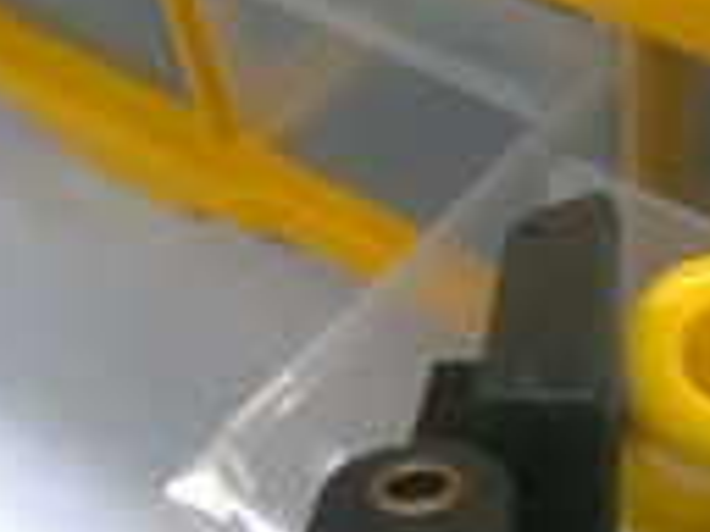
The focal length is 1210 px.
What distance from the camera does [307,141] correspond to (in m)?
0.285

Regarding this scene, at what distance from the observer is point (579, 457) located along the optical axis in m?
0.076

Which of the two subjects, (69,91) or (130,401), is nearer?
(130,401)

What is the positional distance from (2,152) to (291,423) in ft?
0.762

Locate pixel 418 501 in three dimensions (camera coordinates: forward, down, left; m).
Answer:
(0.072, 0.014, -0.004)

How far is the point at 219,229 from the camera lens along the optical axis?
32.3 cm

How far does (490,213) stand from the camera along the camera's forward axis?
16.9 centimetres

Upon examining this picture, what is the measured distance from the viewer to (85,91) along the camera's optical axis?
1.081 ft

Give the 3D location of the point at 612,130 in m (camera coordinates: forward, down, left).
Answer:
(0.185, -0.021, -0.040)

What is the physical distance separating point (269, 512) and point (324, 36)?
137mm

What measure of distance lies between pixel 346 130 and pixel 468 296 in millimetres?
109

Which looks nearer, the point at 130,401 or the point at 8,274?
the point at 130,401

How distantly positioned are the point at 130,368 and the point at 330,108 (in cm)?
7.9

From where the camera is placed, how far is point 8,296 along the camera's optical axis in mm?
322

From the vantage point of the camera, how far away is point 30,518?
0.275 metres

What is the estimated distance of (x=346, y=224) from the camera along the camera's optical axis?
0.927 ft
